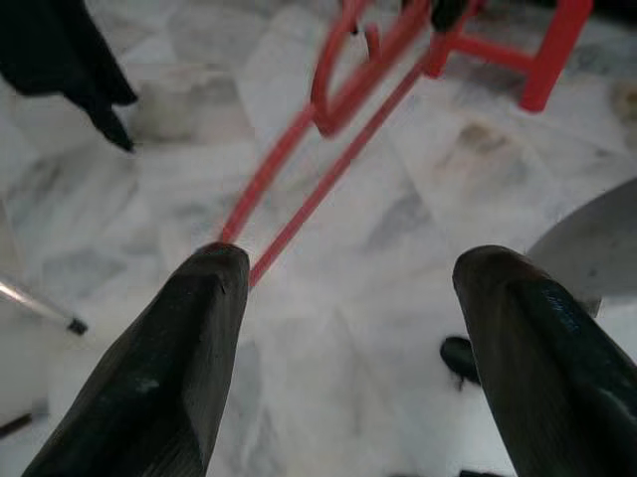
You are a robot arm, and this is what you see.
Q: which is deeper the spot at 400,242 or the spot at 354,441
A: spot at 400,242
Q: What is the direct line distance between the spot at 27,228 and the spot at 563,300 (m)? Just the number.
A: 1.17
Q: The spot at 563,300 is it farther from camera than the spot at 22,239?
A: Nope.
